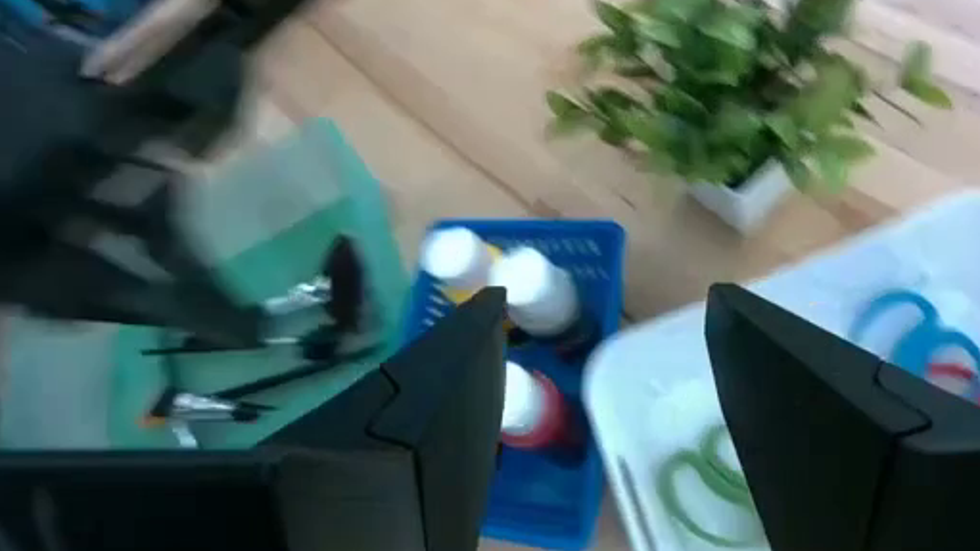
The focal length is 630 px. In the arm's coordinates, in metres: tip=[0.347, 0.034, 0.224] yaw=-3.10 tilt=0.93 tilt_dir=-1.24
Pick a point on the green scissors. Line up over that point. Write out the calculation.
Green scissors: at (702, 459)
Where the gripper would land: (751, 477)
Error right in the picture ≈ -0.021 m
Error up in the picture ≈ 0.008 m
Picture right, in the arm's axes = (cos(yaw), sin(yaw)) = (cos(-3.10), sin(-3.10)) = (-0.999, -0.042)
Picture up, in the arm's axes = (-sin(yaw), cos(yaw)) = (0.042, -0.999)
Move = error right × picture right + error up × picture up = -0.021 × (-0.999, -0.042) + 0.008 × (0.042, -0.999) = (0.021, -0.007) m
New position = tip + move = (0.347, 0.034) + (0.021, -0.007) = (0.368, 0.027) m
Length of the move = √(0.021² + (-0.007)²) = 0.022 m
Already lined up (within 0.02 m)? 0.022 ≥ 0.02, so no
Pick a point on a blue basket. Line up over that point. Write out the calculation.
Blue basket: at (545, 498)
Where the gripper would land: (751, 477)
Error right in the picture ≈ -0.102 m
Error up in the picture ≈ -0.008 m
Picture right, in the arm's axes = (cos(yaw), sin(yaw)) = (cos(-3.10), sin(-3.10)) = (-0.999, -0.042)
Picture up, in the arm's axes = (-sin(yaw), cos(yaw)) = (0.042, -0.999)
Move = error right × picture right + error up × picture up = -0.102 × (-0.999, -0.042) + (-0.008) × (0.042, -0.999) = (0.102, 0.012) m
New position = tip + move = (0.347, 0.034) + (0.102, 0.012) = (0.449, 0.046) m
Length of the move = √(0.102² + 0.012²) = 0.103 m
Already lined up (within 0.02 m)? 0.103 ≥ 0.02, so no
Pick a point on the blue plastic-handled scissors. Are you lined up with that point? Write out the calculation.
Blue plastic-handled scissors: at (933, 335)
Where the gripper would land: (751, 477)
Error right in the picture ≈ 0.093 m
Error up in the picture ≈ 0.058 m
Picture right, in the arm's axes = (cos(yaw), sin(yaw)) = (cos(-3.10), sin(-3.10)) = (-0.999, -0.042)
Picture up, in the arm's axes = (-sin(yaw), cos(yaw)) = (0.042, -0.999)
Move = error right × picture right + error up × picture up = 0.093 × (-0.999, -0.042) + 0.058 × (0.042, -0.999) = (-0.090, -0.062) m
New position = tip + move = (0.347, 0.034) + (-0.090, -0.062) = (0.257, -0.028) m
Length of the move = √((-0.090)² + (-0.062)²) = 0.109 m
Lined up (within 0.02 m)? 0.109 ≥ 0.02, so no
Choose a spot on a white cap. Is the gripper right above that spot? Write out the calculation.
White cap: at (522, 390)
Where the gripper would land: (751, 477)
Error right in the picture ≈ -0.080 m
Error up in the picture ≈ 0.026 m
Picture right, in the arm's axes = (cos(yaw), sin(yaw)) = (cos(-3.10), sin(-3.10)) = (-0.999, -0.042)
Picture up, in the arm's axes = (-sin(yaw), cos(yaw)) = (0.042, -0.999)
Move = error right × picture right + error up × picture up = -0.080 × (-0.999, -0.042) + 0.026 × (0.042, -0.999) = (0.081, -0.023) m
New position = tip + move = (0.347, 0.034) + (0.081, -0.023) = (0.428, 0.011) m
Length of the move = √(0.081² + (-0.023)²) = 0.084 m
Lined up (within 0.02 m)? 0.084 ≥ 0.02, so no
